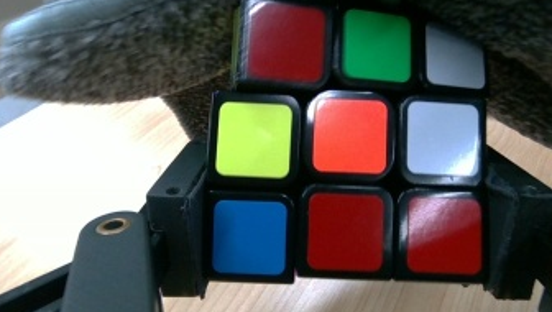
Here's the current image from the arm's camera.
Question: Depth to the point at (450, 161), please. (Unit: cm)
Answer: That's 7.6 cm.

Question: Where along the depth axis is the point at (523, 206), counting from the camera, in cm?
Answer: That's 6.8 cm.

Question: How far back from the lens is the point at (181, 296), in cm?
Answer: Estimated at 7.9 cm.

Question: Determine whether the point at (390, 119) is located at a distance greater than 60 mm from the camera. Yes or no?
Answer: Yes

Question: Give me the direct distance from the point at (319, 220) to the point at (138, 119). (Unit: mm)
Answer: 337 mm or so.

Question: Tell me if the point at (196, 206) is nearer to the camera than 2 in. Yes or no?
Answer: No

